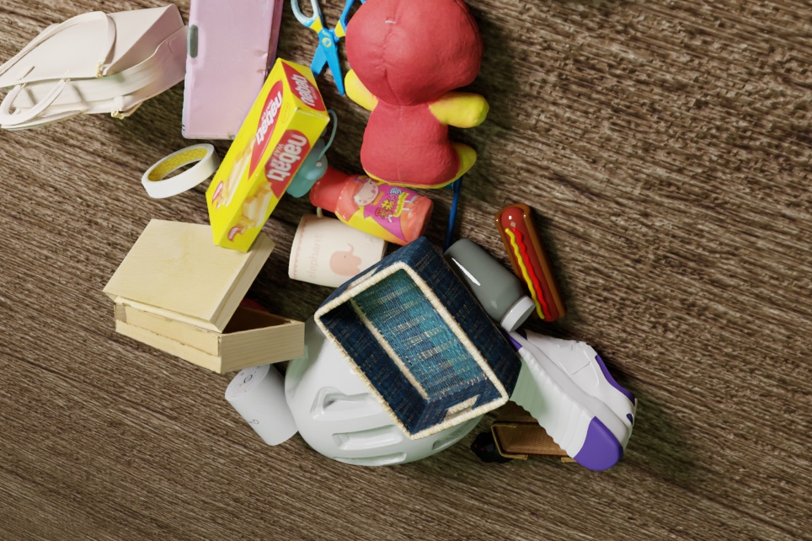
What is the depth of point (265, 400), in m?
1.122
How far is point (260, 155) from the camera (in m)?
0.809
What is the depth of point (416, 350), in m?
0.805
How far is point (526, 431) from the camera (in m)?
0.952
